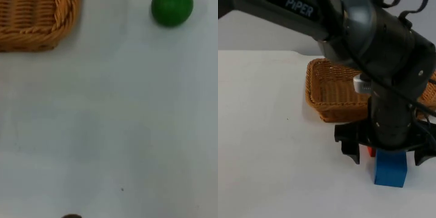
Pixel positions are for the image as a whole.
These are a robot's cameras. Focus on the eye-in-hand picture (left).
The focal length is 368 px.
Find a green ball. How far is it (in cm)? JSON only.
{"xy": [172, 5], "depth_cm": 38.2}
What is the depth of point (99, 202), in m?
0.361
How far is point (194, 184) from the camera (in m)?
0.364
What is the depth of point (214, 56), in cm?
40.4
